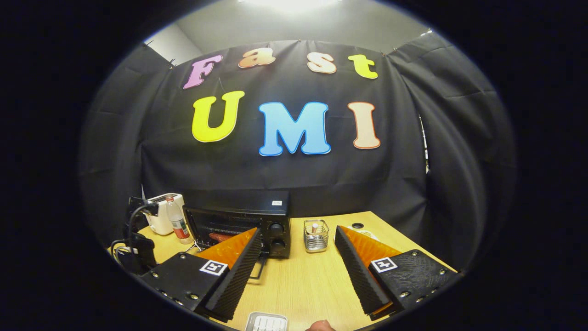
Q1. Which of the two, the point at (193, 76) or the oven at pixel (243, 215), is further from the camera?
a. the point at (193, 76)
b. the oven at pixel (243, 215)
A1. a

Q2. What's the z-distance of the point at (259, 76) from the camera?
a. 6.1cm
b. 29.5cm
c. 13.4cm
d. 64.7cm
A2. d

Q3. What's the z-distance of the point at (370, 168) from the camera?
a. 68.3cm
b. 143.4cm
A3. a

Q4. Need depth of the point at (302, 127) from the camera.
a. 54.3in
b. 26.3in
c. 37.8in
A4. b

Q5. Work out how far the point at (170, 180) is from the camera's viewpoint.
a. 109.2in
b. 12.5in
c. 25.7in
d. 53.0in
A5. c

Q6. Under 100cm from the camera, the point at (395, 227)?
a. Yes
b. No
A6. a

